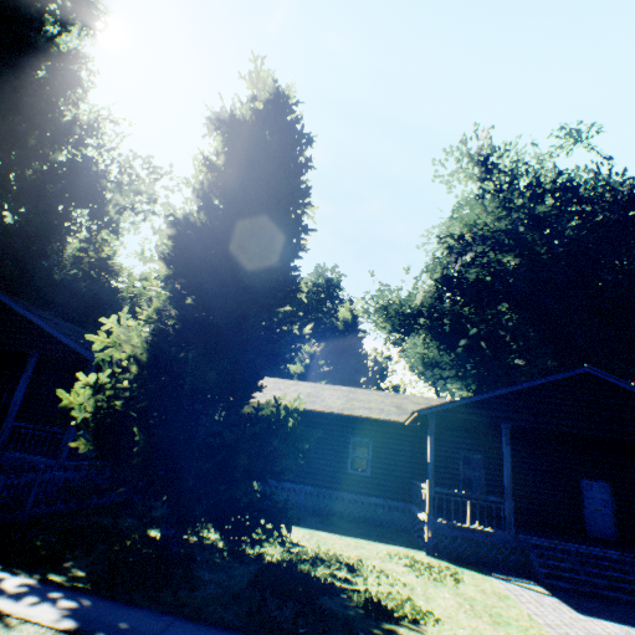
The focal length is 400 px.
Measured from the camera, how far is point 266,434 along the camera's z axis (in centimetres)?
869

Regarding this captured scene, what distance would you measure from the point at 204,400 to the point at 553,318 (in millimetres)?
30893

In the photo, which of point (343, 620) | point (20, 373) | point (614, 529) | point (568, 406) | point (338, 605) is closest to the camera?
point (343, 620)

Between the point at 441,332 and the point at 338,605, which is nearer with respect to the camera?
the point at 338,605

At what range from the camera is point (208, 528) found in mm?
11769

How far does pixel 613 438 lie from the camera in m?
14.4

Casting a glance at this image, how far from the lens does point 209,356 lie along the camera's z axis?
953cm

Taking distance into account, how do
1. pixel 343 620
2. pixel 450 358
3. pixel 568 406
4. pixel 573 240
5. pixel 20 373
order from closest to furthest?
pixel 343 620, pixel 568 406, pixel 20 373, pixel 573 240, pixel 450 358

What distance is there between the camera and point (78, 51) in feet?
98.4

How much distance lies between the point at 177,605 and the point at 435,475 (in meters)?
14.8

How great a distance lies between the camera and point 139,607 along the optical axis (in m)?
5.87

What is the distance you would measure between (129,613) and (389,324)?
28.9 metres

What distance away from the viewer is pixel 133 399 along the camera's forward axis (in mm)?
8380

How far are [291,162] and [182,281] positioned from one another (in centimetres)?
472

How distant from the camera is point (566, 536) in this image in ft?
53.8

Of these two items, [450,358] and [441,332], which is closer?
[441,332]

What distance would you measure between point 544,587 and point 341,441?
952 centimetres

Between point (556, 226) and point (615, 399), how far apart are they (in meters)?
21.4

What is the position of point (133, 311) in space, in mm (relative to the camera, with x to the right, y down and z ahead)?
(-19371, -734, 40528)

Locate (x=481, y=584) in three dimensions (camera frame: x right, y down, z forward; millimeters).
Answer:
(4247, 6968, 11089)

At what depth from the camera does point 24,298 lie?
101 ft

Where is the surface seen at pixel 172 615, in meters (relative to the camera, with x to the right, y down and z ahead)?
(-2.10, 4.24, 5.79)

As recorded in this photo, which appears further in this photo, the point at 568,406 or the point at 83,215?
the point at 83,215
